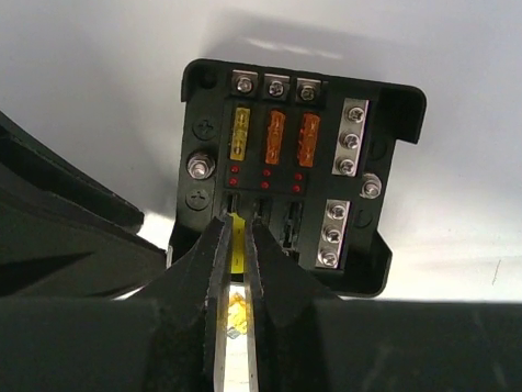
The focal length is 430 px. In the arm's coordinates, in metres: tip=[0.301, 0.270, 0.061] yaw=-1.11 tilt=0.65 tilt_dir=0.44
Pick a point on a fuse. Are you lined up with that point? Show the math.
Fuse: at (275, 131)
Spot straight below the gripper: (229, 221)
Error right in the picture: about 0.016 m
Error up in the picture: about 0.032 m
Picture right, in the arm's axes = (cos(yaw), sin(yaw)) = (cos(-1.11), sin(-1.11)) = (0.445, -0.896)
Picture up, in the arm's axes = (-sin(yaw), cos(yaw)) = (0.896, 0.445)
Move = error right * picture right + error up * picture up = 0.016 * (0.445, -0.896) + 0.032 * (0.896, 0.445) = (0.036, 0.000) m
New position = tip + move = (0.301, 0.270) + (0.036, 0.000) = (0.337, 0.270) m
Length of the move = sqrt(0.036^2 + 0.000^2) = 0.036 m
Lined up (within 0.02 m)? 0.036 >= 0.02, so no
